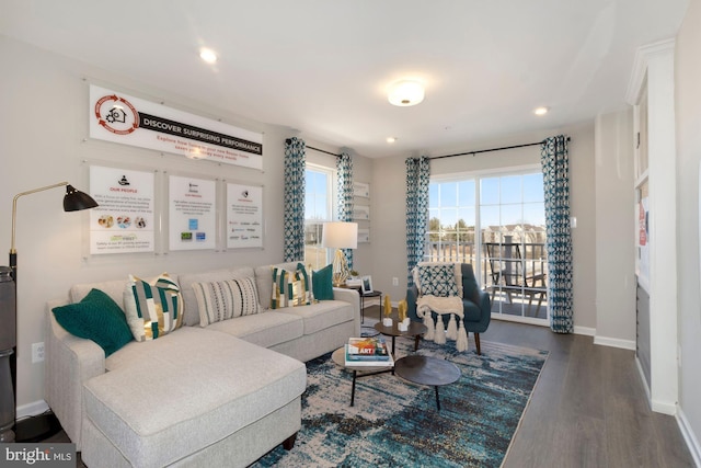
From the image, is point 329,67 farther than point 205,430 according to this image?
Yes

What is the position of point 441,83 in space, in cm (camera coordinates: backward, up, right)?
(-310, 136, 83)

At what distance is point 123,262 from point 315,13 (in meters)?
2.51

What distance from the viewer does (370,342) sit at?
2.62 metres

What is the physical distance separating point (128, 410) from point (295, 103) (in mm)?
2969

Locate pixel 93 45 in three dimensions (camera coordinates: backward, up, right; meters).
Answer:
(-2.48, 1.36, -1.86)

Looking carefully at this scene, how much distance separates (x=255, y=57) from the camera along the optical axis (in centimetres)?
263

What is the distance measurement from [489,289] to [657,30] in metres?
3.55

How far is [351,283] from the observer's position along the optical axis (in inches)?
173

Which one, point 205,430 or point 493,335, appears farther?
point 493,335

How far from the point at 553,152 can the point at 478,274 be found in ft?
6.34

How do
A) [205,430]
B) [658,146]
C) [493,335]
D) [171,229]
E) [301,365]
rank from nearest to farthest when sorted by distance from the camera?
[205,430]
[301,365]
[658,146]
[171,229]
[493,335]

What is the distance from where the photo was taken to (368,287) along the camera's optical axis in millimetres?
4602

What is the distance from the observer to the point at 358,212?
5.75 metres

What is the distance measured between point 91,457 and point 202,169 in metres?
2.55

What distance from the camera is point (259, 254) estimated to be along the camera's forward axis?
4.07 metres

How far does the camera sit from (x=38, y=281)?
249cm

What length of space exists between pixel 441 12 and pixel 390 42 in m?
0.43

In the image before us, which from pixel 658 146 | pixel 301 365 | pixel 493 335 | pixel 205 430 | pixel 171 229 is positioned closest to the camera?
pixel 205 430

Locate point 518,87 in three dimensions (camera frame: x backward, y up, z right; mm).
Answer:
(-3176, 1360, 1558)

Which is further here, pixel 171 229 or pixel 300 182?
pixel 300 182

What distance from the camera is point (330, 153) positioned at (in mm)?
5113

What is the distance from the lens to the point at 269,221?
420cm
